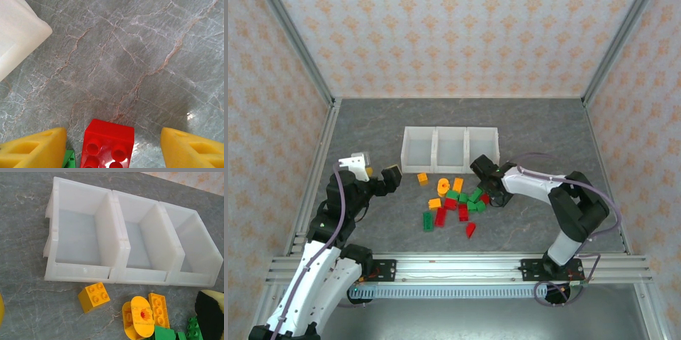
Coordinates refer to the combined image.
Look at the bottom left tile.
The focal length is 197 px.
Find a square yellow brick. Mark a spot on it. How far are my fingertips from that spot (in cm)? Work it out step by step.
Where the fingertips would meet: at (97, 301), depth: about 9.4 cm
Square yellow brick: at (94, 296), depth: about 29.7 cm
Forward = object depth - fingertip depth = 29.7 - 9.4 = 20.3 cm
Right of the fingertips: about -0.3 cm
Down from the fingertips: about 6.8 cm
Distance = sqrt(forward^2 + right^2 + down^2) = sqrt(20.3^2 + (-0.3)^2 + 6.8^2) = 21.4 cm
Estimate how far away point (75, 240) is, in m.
0.391
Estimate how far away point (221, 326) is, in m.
0.074
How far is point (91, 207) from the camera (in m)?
0.428
